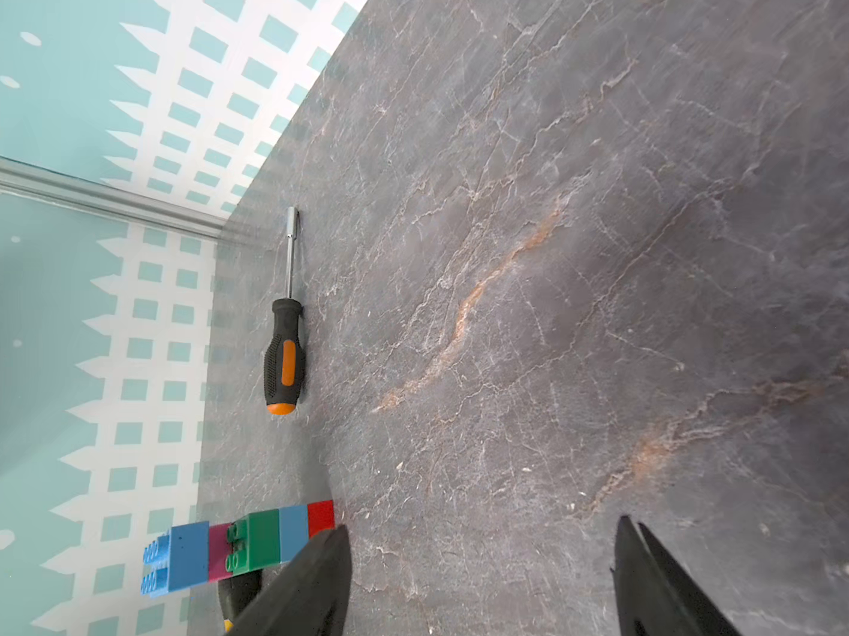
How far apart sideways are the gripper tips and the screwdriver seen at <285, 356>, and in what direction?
Left by 6.6 inches.
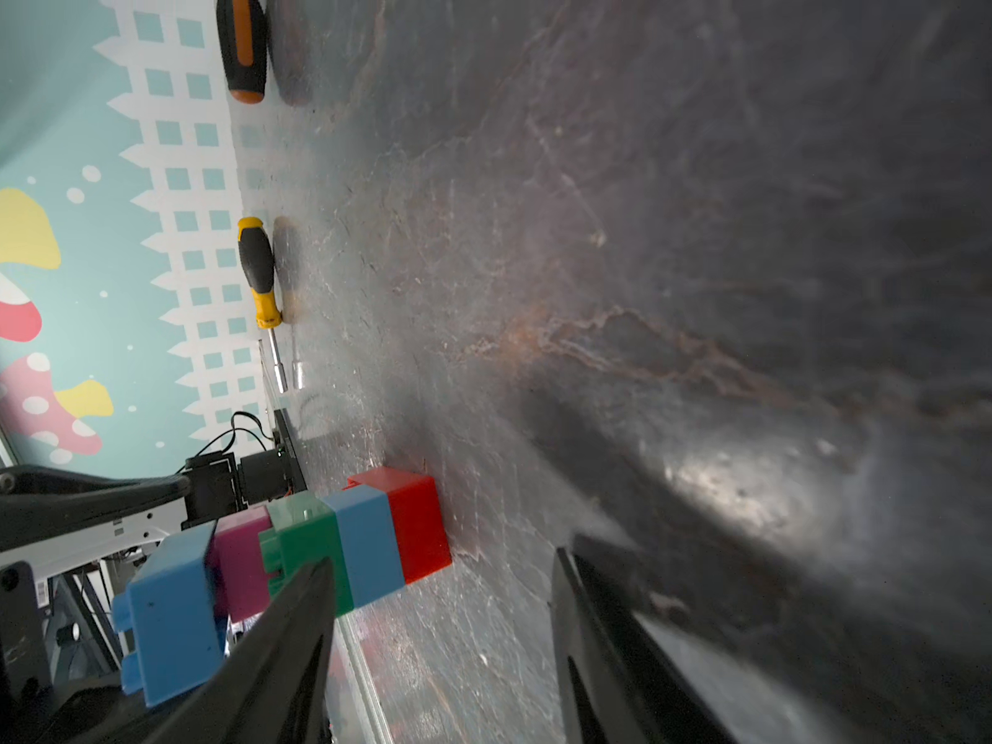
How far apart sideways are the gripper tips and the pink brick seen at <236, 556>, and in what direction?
Left by 2.8 inches.
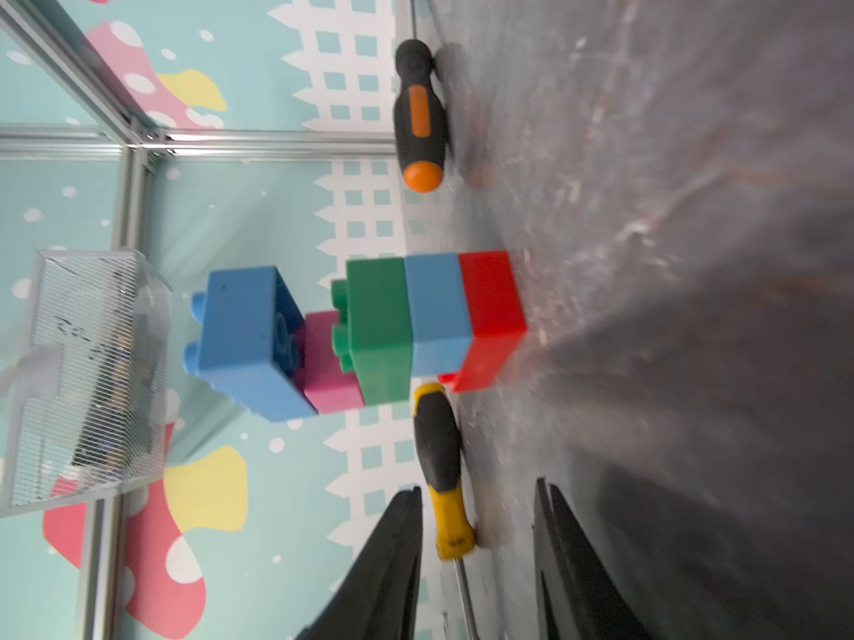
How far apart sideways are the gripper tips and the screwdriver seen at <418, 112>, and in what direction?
Left by 1.3 inches.
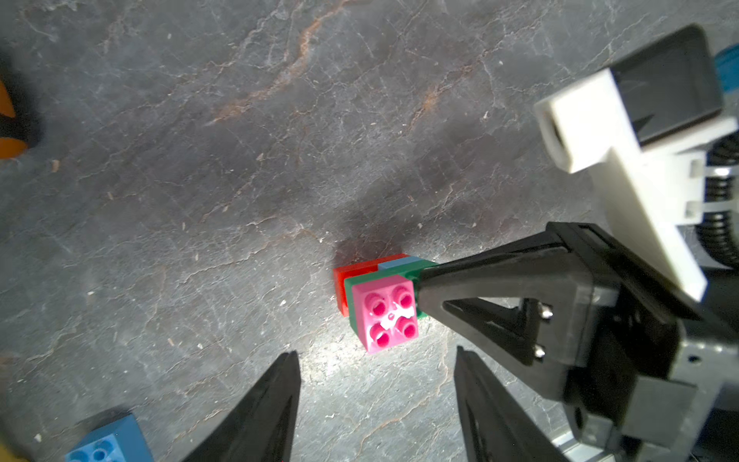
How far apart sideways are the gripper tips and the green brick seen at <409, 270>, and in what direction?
Right by 1.0 inches.
